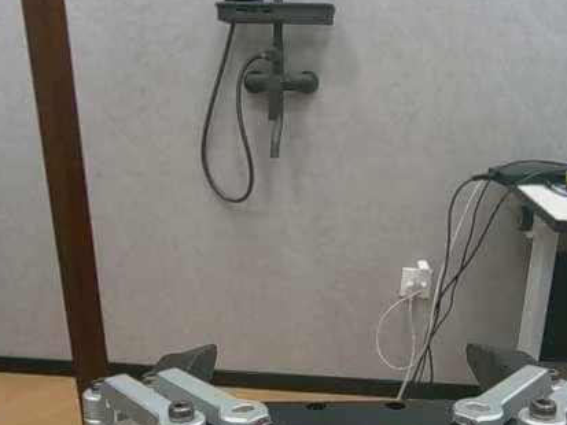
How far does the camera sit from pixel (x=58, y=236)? 0.769 m.
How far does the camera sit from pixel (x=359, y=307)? 1.577 m.
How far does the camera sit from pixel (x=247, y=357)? 1.672 m.
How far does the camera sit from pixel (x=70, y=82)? 0.722 m.
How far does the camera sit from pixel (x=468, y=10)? 1.326 m.
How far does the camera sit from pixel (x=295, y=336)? 1.630 m.
